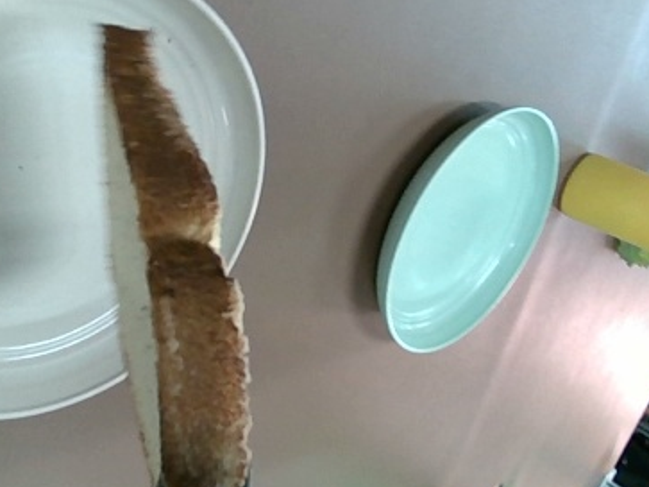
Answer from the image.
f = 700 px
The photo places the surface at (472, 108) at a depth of 0.495 metres.
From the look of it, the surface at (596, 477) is 1.389 metres from the camera.
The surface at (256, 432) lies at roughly 0.482 metres from the camera.
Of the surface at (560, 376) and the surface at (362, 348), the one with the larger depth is the surface at (560, 376).
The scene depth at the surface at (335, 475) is 0.596 metres.
